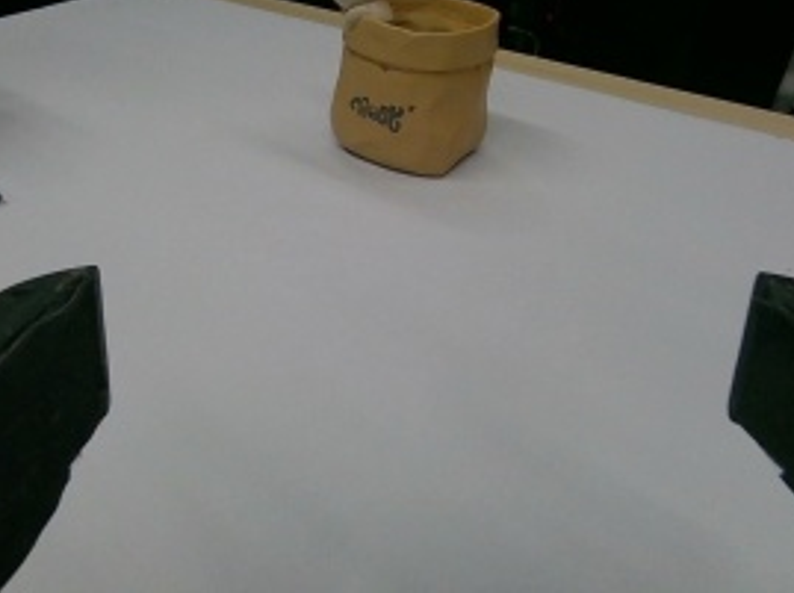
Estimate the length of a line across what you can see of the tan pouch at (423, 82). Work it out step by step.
Physical span ≈ 7.6 cm
Edge pixels: (340, 68), (486, 94)
Span in pixels = √((486 - 340)² + (94 - 68)²) = 148 px
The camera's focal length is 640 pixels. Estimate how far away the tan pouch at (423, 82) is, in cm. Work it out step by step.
Distance from the camera = focal length · physical span / span in pixels = 640 · 7.6 / 148 = 32.9 cm
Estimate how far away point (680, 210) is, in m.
0.31
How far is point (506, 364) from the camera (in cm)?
22.8
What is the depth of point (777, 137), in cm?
37.5
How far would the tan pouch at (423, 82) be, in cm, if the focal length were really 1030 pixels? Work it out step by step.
Distance from the camera = focal length · physical span / span in pixels = 1030 · 7.6 / 148 = 52.9 cm
